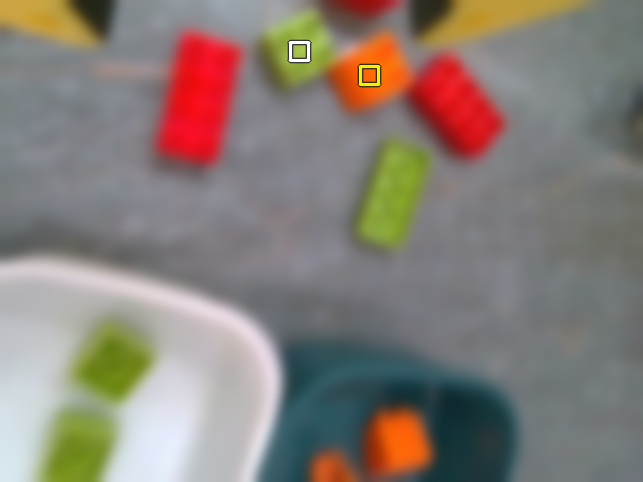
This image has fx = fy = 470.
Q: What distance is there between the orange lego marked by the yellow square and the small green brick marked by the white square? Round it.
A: 4 centimetres
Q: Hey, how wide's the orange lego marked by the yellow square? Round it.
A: 4 centimetres wide.
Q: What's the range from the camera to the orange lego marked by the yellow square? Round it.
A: Somewhere near 26 centimetres.
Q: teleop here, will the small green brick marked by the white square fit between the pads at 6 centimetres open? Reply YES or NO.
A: YES.
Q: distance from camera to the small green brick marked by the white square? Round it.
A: Approximately 25 centimetres.
